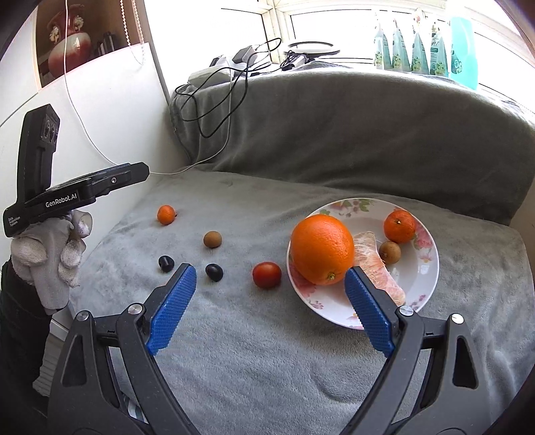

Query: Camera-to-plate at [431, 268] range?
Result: Around 16.3 centimetres
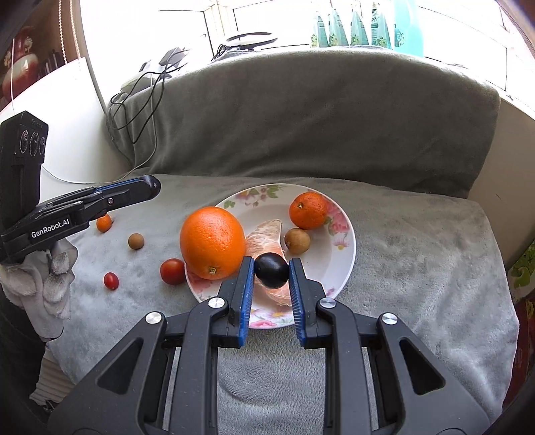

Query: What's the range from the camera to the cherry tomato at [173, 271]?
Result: Around 20.5 centimetres
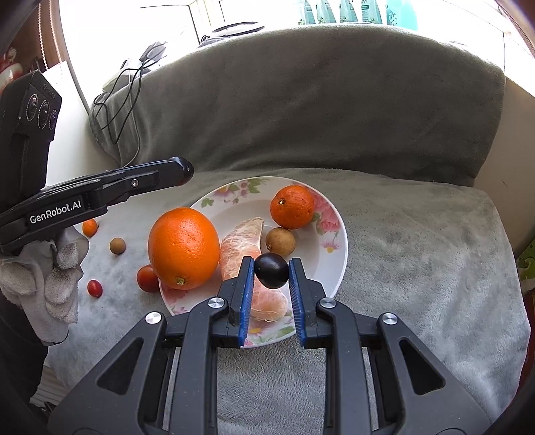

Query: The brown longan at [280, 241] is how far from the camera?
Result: Around 17.6 centimetres
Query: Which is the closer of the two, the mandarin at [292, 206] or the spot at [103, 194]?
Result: The spot at [103, 194]
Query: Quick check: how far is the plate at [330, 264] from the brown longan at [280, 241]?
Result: Around 4.8 centimetres
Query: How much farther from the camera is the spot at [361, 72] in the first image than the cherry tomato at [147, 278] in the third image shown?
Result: 4.8 centimetres
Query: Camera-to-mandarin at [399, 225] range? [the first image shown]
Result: Around 19.8 centimetres
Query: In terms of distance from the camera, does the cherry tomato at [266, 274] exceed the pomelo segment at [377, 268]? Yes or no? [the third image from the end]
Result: Yes
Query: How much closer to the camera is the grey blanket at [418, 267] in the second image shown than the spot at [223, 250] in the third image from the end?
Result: 11.2 centimetres
